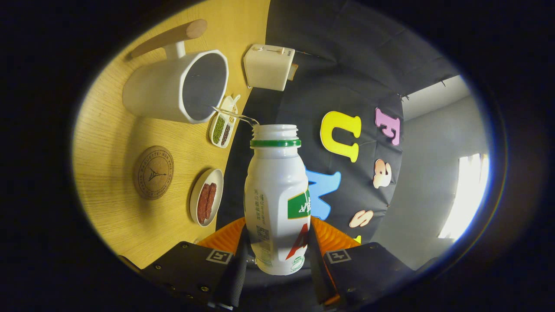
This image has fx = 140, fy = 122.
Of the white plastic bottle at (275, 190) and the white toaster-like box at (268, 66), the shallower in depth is the white plastic bottle.
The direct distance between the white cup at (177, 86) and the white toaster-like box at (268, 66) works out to 460 mm.
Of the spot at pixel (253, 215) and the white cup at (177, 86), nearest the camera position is the white cup at (177, 86).
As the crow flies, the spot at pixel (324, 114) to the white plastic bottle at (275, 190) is 867 mm.
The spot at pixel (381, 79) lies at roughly 808 mm from the camera.
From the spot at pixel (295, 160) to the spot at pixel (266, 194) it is 33 mm.
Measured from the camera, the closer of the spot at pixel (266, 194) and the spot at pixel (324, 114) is the spot at pixel (266, 194).
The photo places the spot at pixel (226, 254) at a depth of 65 mm.
